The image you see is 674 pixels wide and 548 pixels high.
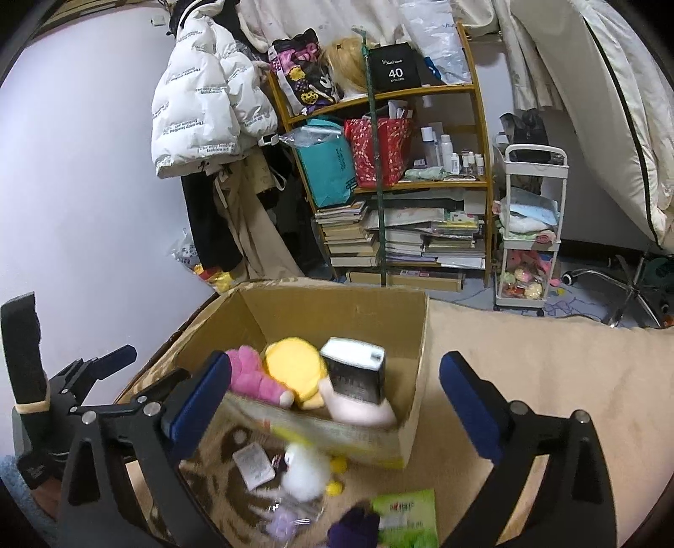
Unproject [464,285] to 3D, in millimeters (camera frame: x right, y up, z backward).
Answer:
(530, -21, -980)

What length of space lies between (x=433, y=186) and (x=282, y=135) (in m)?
0.55

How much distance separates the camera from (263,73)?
711 mm

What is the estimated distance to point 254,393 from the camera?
248mm

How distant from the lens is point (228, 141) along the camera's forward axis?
66.8cm

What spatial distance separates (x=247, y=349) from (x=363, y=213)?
792 mm

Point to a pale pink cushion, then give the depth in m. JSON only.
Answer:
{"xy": [358, 410], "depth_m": 0.208}

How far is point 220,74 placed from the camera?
0.60 metres

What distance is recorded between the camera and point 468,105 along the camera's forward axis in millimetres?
748

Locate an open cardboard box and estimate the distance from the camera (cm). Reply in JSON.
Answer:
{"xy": [337, 307], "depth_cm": 29.2}

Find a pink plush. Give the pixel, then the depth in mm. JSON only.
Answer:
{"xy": [252, 375], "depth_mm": 263}

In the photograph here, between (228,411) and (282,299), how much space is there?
0.15 metres

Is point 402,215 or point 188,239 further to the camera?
point 188,239

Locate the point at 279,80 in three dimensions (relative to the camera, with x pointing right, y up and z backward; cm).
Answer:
(-19.9, 70.9, -70.8)

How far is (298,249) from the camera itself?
120.9 centimetres

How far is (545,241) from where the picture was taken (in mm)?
534

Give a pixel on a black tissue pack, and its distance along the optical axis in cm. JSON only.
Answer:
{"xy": [358, 370], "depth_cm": 17.9}

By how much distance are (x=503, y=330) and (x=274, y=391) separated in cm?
30.0

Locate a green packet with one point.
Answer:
(407, 516)

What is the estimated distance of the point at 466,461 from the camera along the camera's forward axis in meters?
0.18

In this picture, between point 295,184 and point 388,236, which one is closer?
point 388,236

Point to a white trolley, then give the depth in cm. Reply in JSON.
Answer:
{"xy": [531, 227], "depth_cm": 58.6}

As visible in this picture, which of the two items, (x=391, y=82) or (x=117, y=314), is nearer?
(x=391, y=82)
